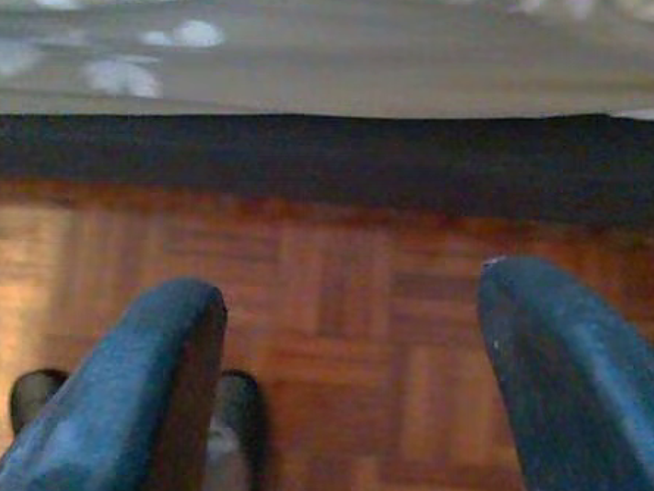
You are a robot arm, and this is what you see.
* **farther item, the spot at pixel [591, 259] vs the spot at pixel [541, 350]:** the spot at pixel [591, 259]
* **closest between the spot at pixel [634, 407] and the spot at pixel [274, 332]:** the spot at pixel [634, 407]
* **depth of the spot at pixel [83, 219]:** 26.2 in
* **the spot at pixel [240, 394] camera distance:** 24.5 in
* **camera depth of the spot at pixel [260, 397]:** 25.7 in
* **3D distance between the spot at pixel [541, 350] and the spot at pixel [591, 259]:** 25.7 in
